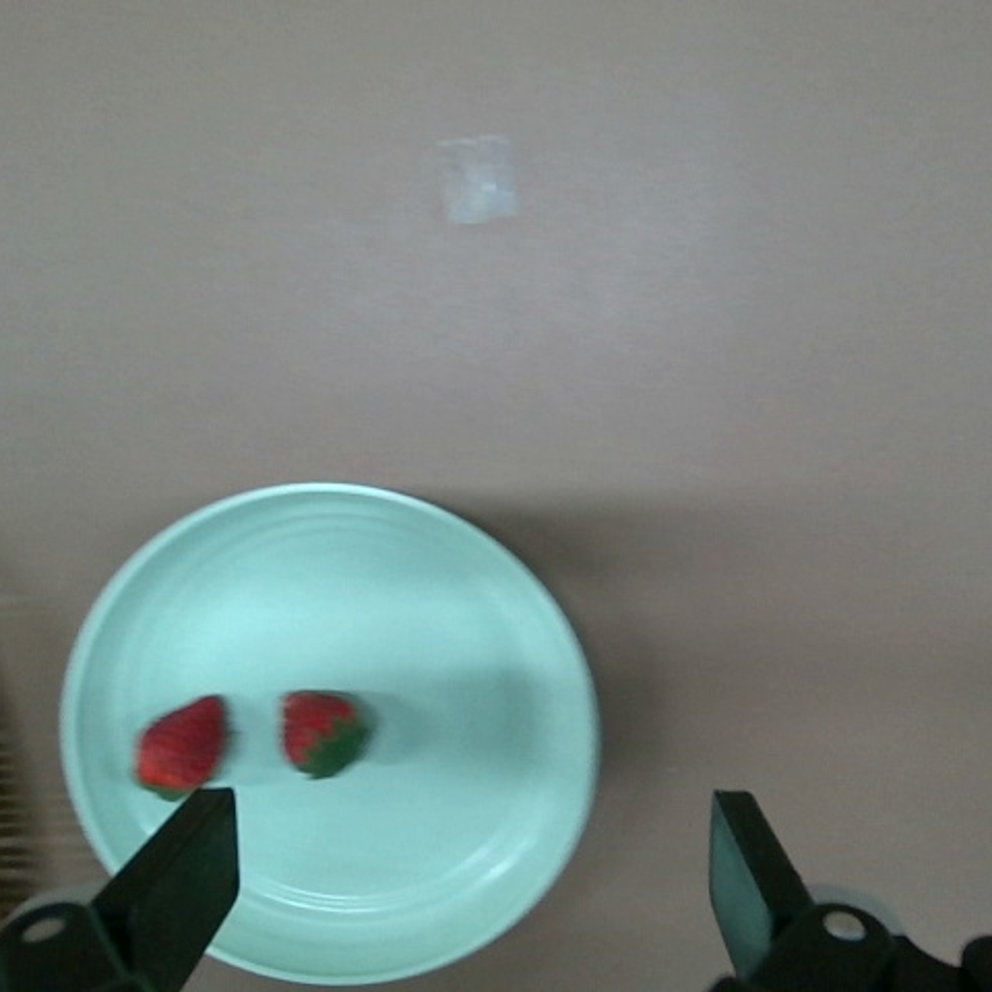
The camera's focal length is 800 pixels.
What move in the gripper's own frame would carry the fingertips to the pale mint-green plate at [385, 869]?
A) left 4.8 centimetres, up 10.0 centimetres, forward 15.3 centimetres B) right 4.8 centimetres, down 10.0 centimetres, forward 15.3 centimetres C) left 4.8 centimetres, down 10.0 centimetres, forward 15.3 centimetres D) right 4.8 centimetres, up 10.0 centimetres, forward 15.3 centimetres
C
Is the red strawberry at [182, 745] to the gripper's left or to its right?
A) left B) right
A
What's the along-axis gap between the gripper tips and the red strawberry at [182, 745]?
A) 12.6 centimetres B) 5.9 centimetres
A
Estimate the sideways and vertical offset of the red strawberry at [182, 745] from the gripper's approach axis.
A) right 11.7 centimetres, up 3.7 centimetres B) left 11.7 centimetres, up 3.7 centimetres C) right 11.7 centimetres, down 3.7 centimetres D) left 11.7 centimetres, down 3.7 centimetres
D
